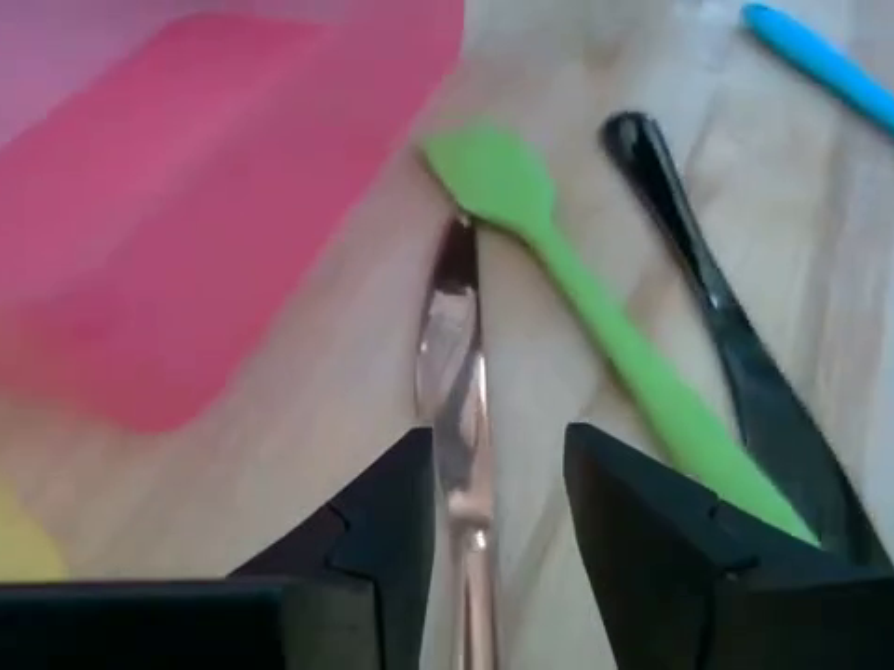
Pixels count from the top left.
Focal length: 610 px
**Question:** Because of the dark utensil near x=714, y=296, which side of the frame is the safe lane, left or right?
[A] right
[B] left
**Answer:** [B]

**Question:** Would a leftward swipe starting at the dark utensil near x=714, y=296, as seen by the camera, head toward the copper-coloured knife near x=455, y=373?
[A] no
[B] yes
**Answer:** [B]

